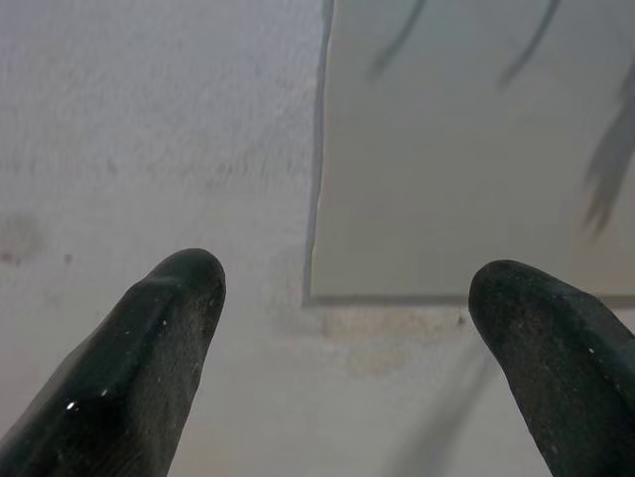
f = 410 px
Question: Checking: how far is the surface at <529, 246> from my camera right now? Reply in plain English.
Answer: I'd estimate 228 millimeters.

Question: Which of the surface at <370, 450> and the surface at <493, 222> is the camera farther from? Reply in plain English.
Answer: That would be the surface at <370, 450>.

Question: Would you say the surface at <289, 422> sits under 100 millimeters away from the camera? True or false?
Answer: False

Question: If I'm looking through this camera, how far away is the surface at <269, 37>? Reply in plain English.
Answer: It's about 184 millimeters away.

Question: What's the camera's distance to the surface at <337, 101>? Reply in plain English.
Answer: 194 millimeters from the camera.

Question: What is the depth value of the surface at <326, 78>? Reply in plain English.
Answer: 191 millimeters, roughly.

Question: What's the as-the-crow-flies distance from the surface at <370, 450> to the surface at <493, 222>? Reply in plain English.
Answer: Estimated: 171 millimeters.

